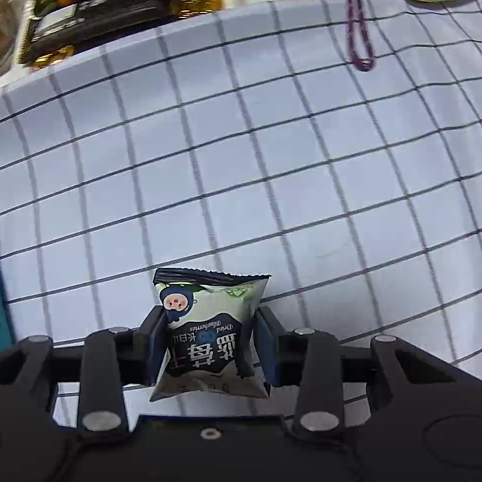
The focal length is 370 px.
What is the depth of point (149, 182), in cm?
24.4
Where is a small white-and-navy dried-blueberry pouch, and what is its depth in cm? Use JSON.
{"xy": [212, 331], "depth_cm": 13.4}
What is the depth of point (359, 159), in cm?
22.1
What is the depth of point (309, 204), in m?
0.220
